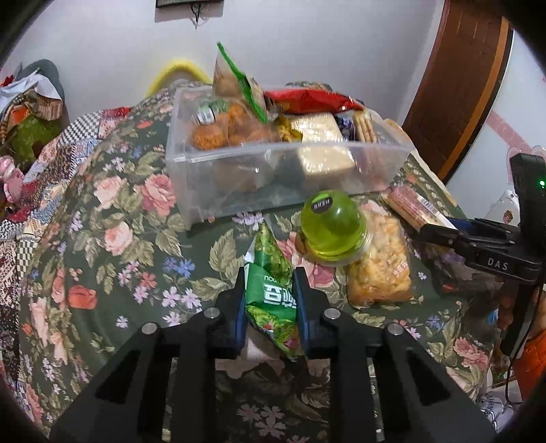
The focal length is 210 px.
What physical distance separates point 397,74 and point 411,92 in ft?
1.006

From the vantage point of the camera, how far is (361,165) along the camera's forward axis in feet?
0.619

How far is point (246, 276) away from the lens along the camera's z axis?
4.01 inches

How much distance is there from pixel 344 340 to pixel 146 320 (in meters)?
0.132

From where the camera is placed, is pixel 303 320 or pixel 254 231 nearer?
pixel 303 320

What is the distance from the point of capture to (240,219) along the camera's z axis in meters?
0.184

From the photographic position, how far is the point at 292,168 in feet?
0.538

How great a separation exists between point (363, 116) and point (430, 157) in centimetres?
198.8

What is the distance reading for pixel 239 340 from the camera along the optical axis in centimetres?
6.9

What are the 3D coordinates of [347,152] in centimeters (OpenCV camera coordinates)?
(6.4, -5.9, 16.8)

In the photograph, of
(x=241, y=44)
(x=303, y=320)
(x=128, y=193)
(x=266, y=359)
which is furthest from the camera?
(x=241, y=44)

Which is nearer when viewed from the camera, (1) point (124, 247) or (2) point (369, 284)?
(2) point (369, 284)

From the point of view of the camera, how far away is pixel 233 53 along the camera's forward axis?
1.017 meters

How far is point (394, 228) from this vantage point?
0.161 m

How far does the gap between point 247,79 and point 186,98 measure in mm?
111

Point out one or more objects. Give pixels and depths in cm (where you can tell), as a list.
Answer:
- green jelly cup (333, 228): 13.8 cm
- brown door (457, 85)
- green snack packet (273, 296): 9.4 cm
- clear plastic bin (239, 157)

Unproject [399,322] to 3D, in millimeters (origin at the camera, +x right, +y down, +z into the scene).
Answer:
(102, 83, 132)

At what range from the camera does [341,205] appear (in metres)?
0.139
